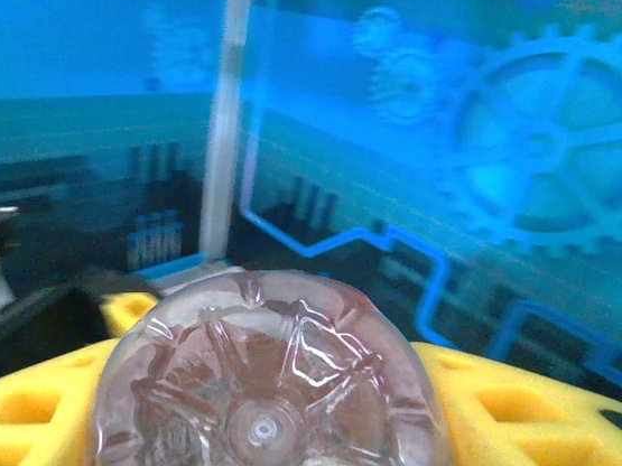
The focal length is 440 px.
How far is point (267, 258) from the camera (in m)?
1.00
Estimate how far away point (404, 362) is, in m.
0.07
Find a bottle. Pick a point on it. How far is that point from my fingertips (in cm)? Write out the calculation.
Where the fingertips would meet: at (271, 364), depth ≈ 9.3 cm
Bottle: at (252, 367), depth ≈ 7.3 cm
Forward = object depth - fingertip depth = 7.3 - 9.3 = -2.0 cm
Right of the fingertips ≈ -0.3 cm
Down from the fingertips ≈ -0.7 cm
Straight-line distance = √(forward² + right² + down²) = √((-2.0)² + (-0.3)² + (-0.7)²) = 2.1 cm
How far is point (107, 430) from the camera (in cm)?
6.7
